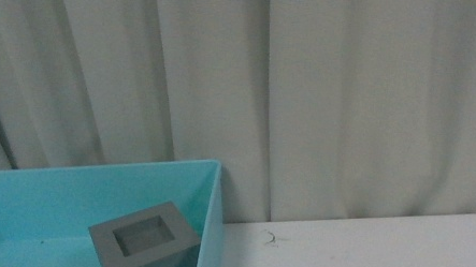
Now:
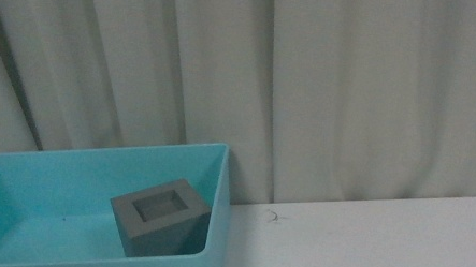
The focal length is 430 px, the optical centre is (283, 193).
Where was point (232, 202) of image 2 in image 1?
[225, 222]
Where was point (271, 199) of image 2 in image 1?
[268, 218]
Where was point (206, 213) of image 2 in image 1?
[195, 246]
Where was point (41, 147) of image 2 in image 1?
[14, 164]
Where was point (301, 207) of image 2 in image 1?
[301, 226]
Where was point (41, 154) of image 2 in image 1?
[14, 173]
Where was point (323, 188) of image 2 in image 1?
[325, 205]
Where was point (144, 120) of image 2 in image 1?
[127, 135]
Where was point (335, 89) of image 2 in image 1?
[339, 100]
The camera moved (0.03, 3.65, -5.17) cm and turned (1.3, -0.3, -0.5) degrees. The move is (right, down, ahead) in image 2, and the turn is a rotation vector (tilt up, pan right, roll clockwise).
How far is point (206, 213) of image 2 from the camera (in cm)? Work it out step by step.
Same point in image 1: (195, 246)
Lens distortion: small
Without the rotation = (195, 246) rotated by (-1.3, 0.3, 0.5) degrees = (197, 255)
Disparity in y = 255 - 213 = 42 px
Pixels from centre = 255 - 193 = 62 px
Depth = (focal length · move down - pixels from centre · move ahead) / disparity = (430 · 3.65 - 62 · (-5.17)) / 42 = (1569.5 - (-320.54)) / 42 = 1890.04 / 42 = 45.0 cm
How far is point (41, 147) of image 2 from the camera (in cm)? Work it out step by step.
Same point in image 1: (14, 164)
Lens distortion: small
Without the rotation = (14, 164) rotated by (-1.3, 0.3, 0.5) degrees = (18, 172)
Disparity in y = 172 - 147 = 25 px
Pixels from centre = 172 - 193 = -21 px
Depth = (focal length · move down - pixels from centre · move ahead) / disparity = (430 · 3.65 - (-21) · (-5.17)) / 25 = (1569.5 - 108.57) / 25 = 1460.93 / 25 = 58.4 cm
